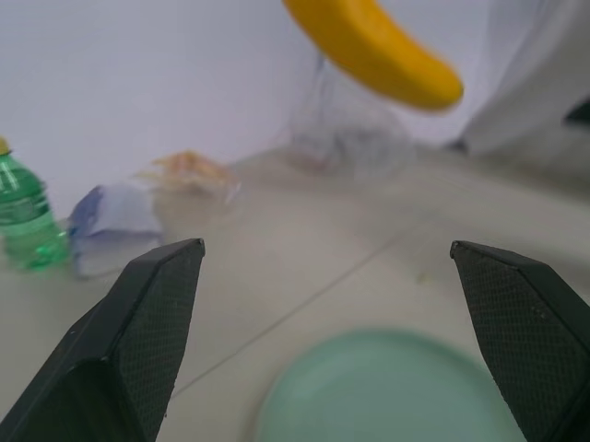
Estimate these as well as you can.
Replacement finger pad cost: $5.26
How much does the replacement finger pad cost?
$5.26
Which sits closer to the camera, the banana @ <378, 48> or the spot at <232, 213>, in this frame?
I'd say the banana @ <378, 48>.
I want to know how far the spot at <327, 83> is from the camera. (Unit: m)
It's about 0.723 m away.
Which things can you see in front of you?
A banana, a plate, a bottle, a purple-and-white package and clear plastic bags
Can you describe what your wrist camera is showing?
My two dark gripper fingers are open above a pale surface, with several blurry objects around the scene and a light wall behind.
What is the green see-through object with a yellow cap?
A plastic bottle
